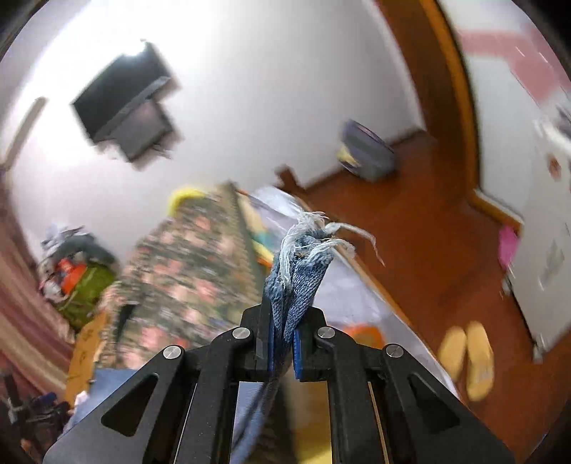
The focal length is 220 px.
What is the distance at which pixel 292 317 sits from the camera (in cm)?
8.8

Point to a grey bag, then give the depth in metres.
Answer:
[368,157], 1.393 metres

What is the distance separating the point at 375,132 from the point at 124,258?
95.42 inches

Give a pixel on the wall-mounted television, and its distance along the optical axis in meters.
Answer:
(121,104), 0.996 meters

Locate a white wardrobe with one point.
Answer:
(546, 232)

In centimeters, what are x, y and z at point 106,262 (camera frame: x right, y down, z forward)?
(-148.8, 22.3, 146.3)

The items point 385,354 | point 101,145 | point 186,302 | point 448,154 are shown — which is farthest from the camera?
point 448,154

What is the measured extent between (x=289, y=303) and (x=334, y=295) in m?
0.32

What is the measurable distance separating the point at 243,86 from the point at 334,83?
0.68 meters

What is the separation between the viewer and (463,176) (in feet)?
3.47

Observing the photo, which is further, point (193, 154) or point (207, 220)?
point (193, 154)

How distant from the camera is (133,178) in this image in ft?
4.37

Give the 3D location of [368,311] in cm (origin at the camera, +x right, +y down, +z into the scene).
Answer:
(14.7, 12.4, 33.2)

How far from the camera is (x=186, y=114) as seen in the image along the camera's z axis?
1.24 metres

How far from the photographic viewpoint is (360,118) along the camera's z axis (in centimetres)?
151.7

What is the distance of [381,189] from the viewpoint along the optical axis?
1.39 metres

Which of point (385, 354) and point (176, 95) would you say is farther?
point (176, 95)

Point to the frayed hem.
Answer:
(303, 257)

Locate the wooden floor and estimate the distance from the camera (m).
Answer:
(410, 232), 1.029 m

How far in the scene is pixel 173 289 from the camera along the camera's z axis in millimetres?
514

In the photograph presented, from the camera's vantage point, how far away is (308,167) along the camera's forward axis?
1.64 meters

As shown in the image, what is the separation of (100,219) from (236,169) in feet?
4.01
